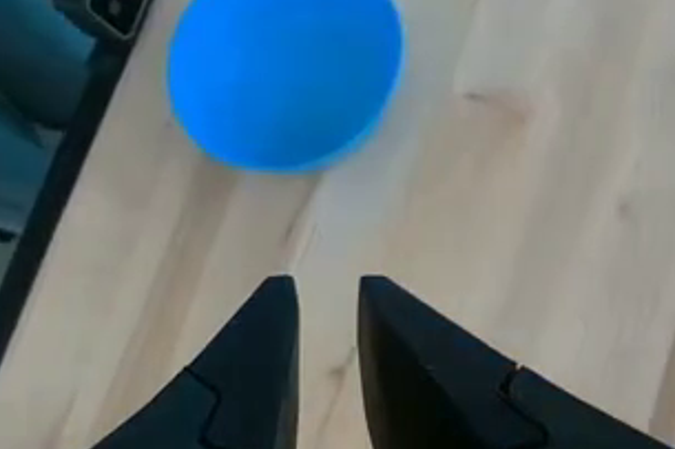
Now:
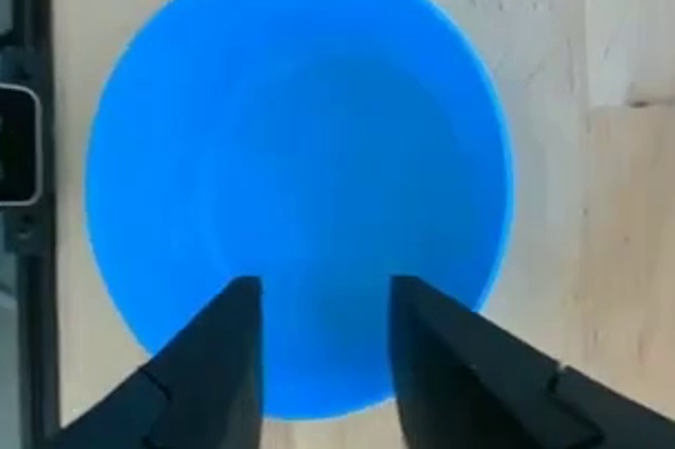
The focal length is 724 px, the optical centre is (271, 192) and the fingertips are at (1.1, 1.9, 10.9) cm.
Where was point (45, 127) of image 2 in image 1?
[147, 2]
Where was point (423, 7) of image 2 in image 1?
[389, 4]
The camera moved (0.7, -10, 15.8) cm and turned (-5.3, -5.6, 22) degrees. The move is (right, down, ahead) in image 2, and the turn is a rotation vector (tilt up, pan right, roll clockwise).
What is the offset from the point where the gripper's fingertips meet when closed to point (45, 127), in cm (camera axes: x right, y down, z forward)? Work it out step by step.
In image 1: (147, 2)
Lens distortion: small
Without the rotation = (147, 2) rotated by (5.3, 5.6, -22) degrees = (140, -18)
Parallax in y = -18 - 127 = -145 px
Pixels from centre = -18 - 192 = -210 px
Depth = (focal length * move down - pixels from centre * move ahead) / parallax = (724 * (-10) - (-210) * 15.8) / (-145) = (-7240 - (-3318)) / (-145) = -3922 / (-145) = 27.0 cm
Right of the camera = (x - centre x) * depth / focal length = (45 - 271) * 27.0 / 724 = -8.4 cm
Down from the camera = (y - centre y) * depth / focal length = (127 - 192) * 27.0 / 724 = -2.4 cm
From the fingertips = (right, down, depth) - fingertips = (-8.4, -2.4, 27.0) - (1.1, 1.9, 10.9) = (-9.5, -4.3, 16.1) cm
Between the fingers? no
